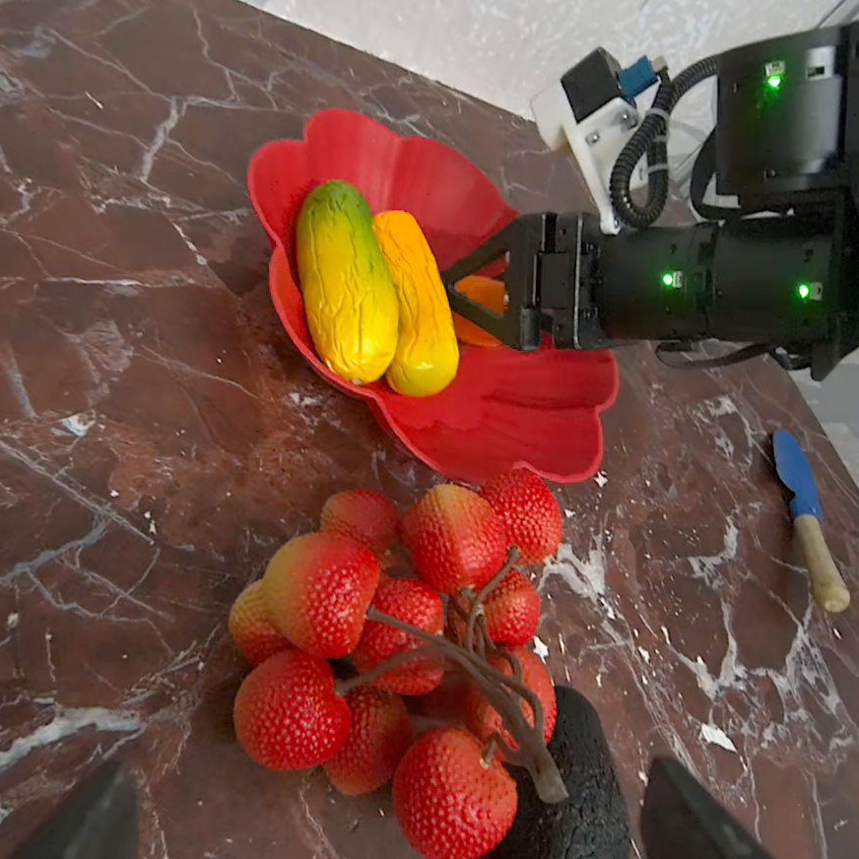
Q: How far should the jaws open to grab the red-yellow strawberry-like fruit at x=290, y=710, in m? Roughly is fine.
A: Somewhere near 0.04 meters.
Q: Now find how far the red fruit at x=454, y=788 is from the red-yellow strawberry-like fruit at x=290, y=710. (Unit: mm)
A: Best guess: 57 millimeters.
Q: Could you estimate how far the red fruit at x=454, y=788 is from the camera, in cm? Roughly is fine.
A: The camera is 21 centimeters from the red fruit at x=454, y=788.
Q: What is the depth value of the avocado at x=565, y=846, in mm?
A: Roughly 251 millimeters.
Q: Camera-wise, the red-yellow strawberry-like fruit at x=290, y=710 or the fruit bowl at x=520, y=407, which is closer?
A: That's the red-yellow strawberry-like fruit.
